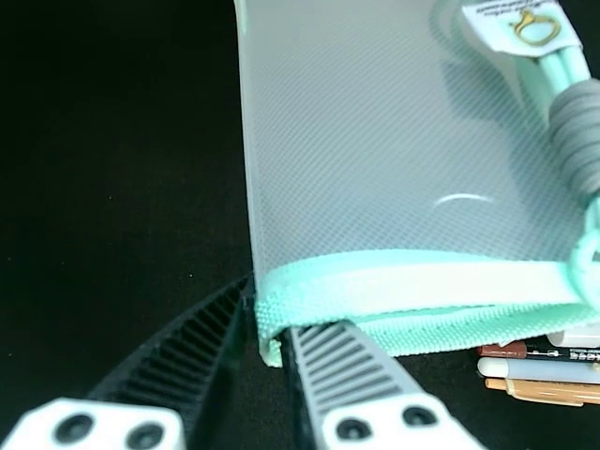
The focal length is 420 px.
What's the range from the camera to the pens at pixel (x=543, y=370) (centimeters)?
23.8 cm

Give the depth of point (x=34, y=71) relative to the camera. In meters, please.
0.243 m

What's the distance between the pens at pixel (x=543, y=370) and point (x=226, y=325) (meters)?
0.206 m

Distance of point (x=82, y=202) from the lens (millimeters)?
252 mm

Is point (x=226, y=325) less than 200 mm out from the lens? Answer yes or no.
Yes

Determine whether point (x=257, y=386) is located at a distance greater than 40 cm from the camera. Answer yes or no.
No

